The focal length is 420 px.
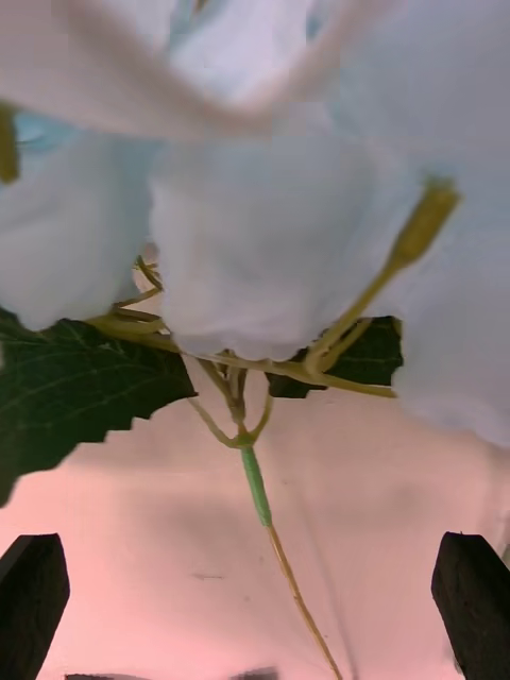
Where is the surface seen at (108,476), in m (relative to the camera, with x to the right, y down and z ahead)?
(-0.054, 0.051, 0.156)

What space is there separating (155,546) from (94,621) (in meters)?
0.056

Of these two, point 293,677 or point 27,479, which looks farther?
point 293,677

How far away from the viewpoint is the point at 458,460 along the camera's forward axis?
0.495 ft

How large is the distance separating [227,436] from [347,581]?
0.286 feet

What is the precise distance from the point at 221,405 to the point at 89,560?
9.4cm

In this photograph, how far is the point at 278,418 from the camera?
5.73 inches

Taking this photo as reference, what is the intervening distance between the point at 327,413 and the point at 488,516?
8.0 cm

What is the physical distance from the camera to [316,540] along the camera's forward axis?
16.6 cm

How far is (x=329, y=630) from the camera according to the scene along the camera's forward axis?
18.6cm

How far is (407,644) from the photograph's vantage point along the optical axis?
0.188 meters

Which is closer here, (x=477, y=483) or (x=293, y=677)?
(x=477, y=483)

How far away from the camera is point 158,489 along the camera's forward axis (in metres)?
0.158

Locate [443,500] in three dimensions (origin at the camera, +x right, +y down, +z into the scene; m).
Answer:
(0.073, 0.062, 0.158)

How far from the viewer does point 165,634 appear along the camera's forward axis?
18.8cm

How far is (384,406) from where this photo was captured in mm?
143

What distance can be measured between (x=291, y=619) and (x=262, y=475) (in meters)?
0.081

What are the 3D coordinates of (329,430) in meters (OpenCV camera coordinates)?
(0.027, 0.032, 0.147)

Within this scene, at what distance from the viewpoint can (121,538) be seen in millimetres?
167

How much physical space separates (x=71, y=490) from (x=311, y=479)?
9.2 cm
